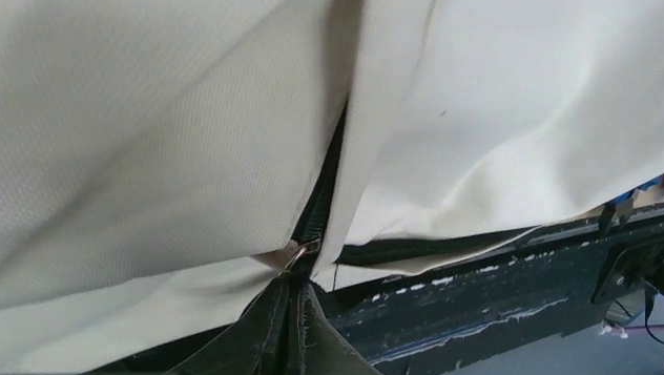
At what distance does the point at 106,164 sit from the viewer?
10.7cm

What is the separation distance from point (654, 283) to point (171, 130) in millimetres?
528

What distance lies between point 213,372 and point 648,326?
25.52 inches

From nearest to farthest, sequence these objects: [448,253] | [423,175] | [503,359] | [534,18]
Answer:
1. [534,18]
2. [423,175]
3. [448,253]
4. [503,359]

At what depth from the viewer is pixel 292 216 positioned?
0.14 meters

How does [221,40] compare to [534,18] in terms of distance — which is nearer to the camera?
[221,40]

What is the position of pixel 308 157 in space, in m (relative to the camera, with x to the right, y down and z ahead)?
(-0.007, -0.008, 0.126)

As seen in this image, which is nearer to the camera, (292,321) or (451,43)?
(292,321)

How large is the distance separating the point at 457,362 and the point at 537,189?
0.767 ft

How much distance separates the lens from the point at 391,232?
0.22 meters

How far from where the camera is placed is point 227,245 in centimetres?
13.9

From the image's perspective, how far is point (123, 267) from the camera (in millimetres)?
132

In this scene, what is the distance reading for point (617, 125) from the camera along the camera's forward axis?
0.640ft

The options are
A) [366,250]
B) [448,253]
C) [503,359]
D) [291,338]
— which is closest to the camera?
[291,338]

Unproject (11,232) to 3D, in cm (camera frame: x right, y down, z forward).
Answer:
(-7.6, 1.1, 10.2)

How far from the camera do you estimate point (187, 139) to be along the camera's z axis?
0.371ft

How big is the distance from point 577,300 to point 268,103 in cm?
43.6

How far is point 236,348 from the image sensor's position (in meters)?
0.09

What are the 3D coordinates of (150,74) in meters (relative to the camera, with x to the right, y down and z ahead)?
(-0.038, -0.024, 0.095)

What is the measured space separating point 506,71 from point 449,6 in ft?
0.12

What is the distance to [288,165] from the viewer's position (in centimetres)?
12.6

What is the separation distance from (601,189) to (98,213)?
208mm

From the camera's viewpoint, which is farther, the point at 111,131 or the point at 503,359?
the point at 503,359
